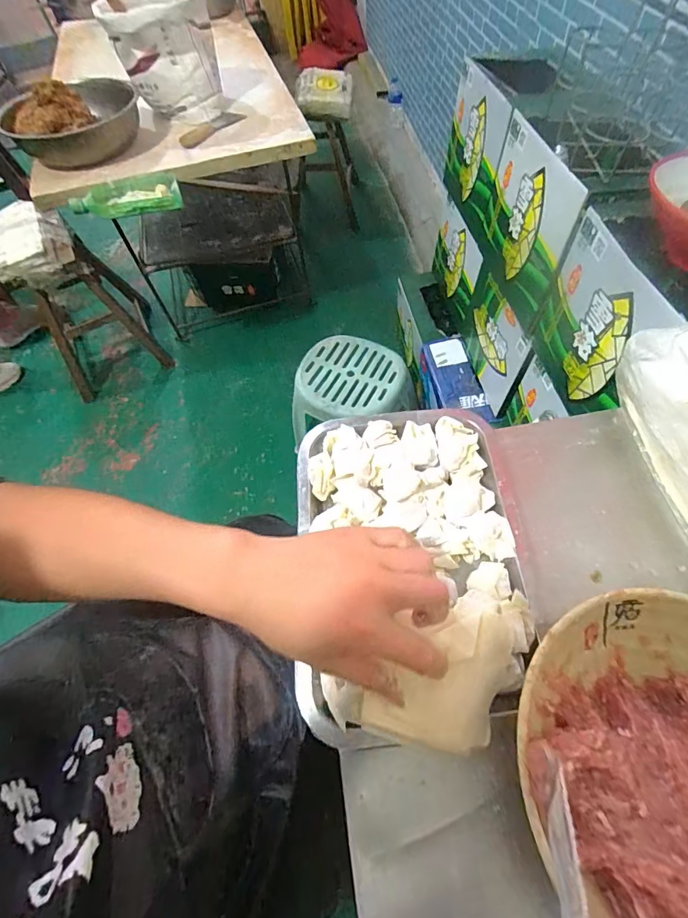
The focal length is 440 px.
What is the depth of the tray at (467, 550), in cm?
35.2
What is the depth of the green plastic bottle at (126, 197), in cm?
100.4
